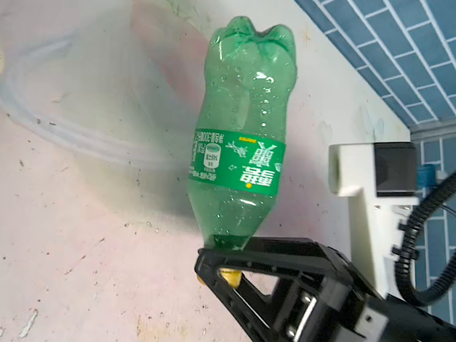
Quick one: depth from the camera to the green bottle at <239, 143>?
I'd estimate 20.6 centimetres.
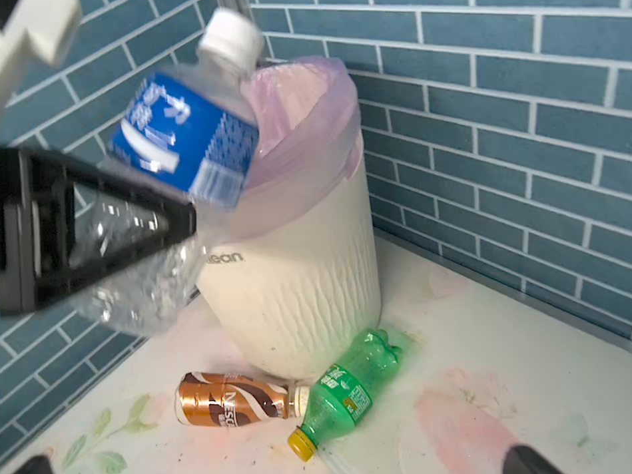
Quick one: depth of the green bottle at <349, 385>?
I'd estimate 49.9 centimetres.
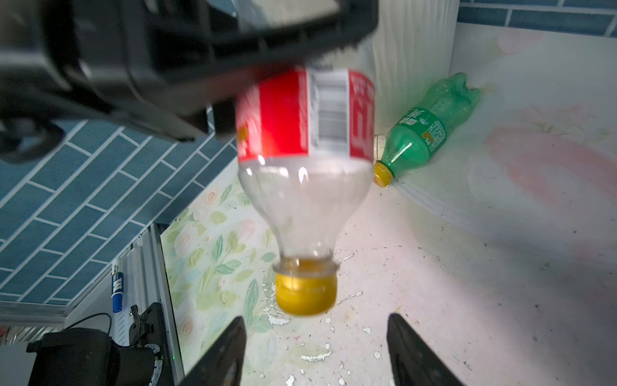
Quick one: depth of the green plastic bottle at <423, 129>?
I'd estimate 26.1 centimetres.
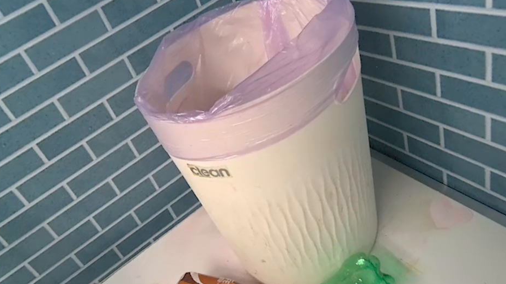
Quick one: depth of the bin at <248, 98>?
I'd estimate 32.6 centimetres.
